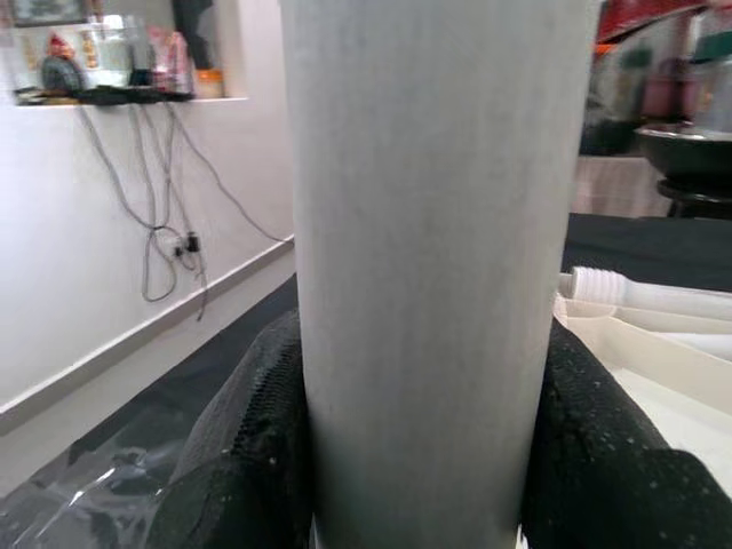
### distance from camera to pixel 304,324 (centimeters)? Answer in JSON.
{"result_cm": 6.4}

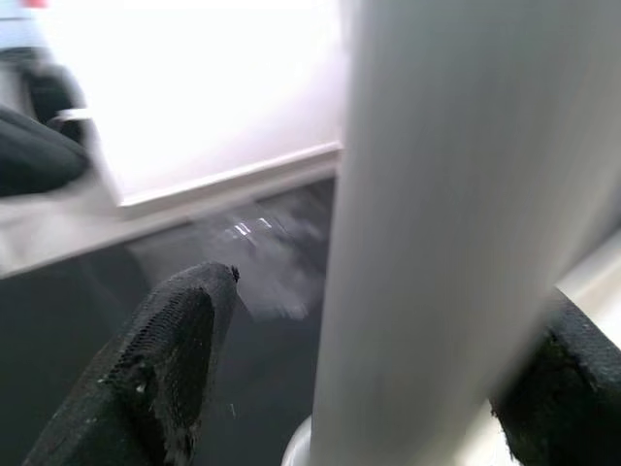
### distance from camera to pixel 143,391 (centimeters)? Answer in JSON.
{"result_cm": 6.0}

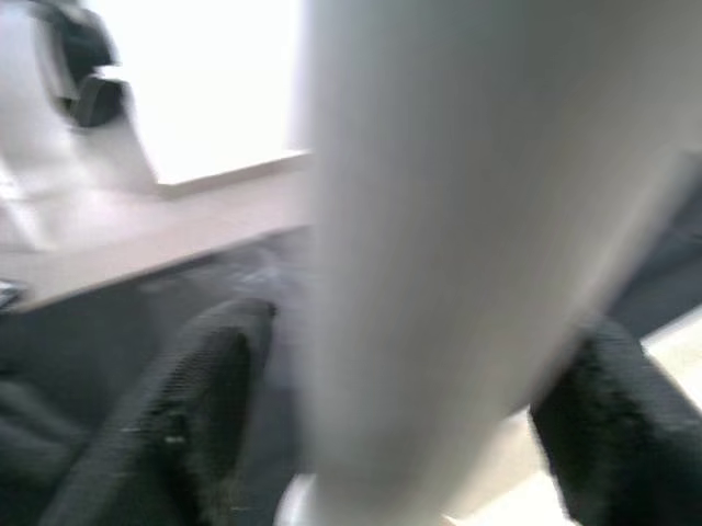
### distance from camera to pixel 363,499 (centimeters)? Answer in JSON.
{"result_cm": 8.0}

